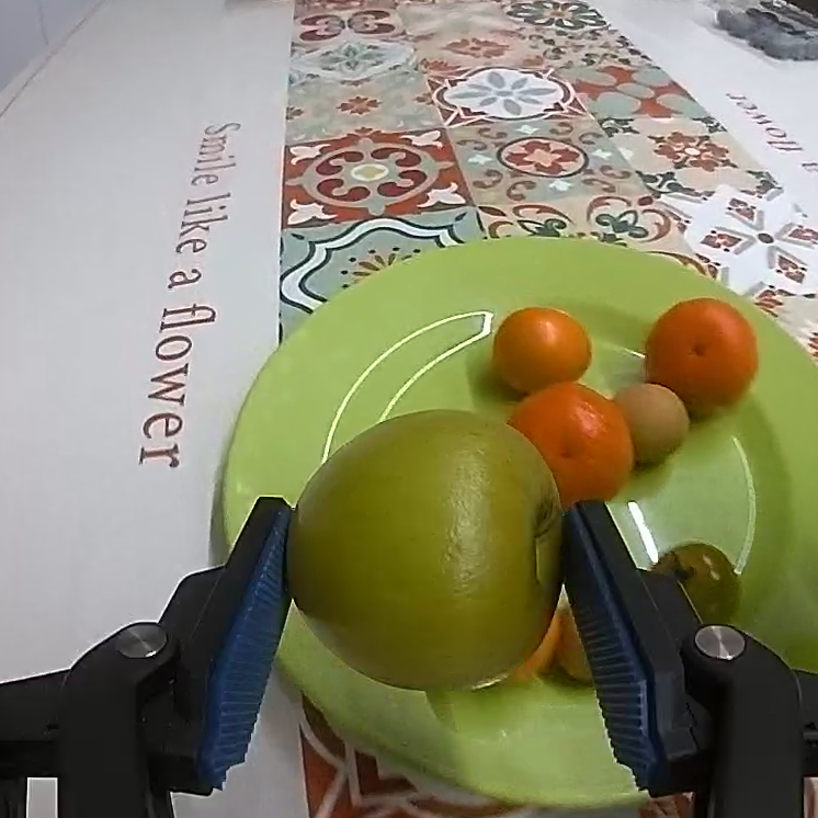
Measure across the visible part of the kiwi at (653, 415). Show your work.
Real size ≈ 2.6 cm
Edges: (642, 383), (667, 456)
Apparent size = √((667 − 642)² + (456 − 383)²) = 77 px
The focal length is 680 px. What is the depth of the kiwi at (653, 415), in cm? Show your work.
Distance = focal length × real size / apparent size = 680 × 2.6 / 77 = 23.0 cm
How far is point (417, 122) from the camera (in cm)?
41.9
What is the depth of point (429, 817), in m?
0.151
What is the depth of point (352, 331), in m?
0.256
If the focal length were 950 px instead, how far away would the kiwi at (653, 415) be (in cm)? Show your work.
Distance = focal length × real size / apparent size = 950 × 2.6 / 77 = 32.1 cm
